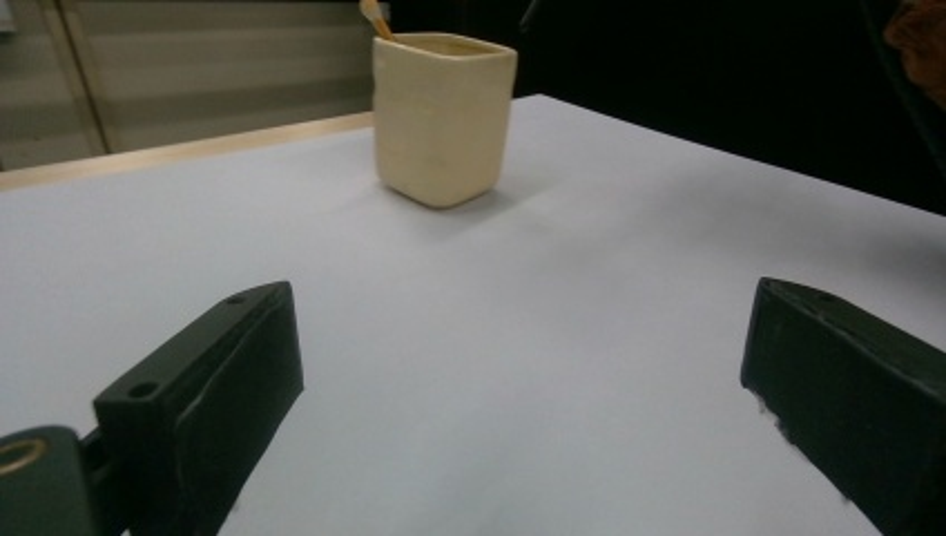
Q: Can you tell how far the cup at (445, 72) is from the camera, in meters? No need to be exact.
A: About 0.30 m from the camera.
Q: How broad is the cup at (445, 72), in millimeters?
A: 96 mm or so.
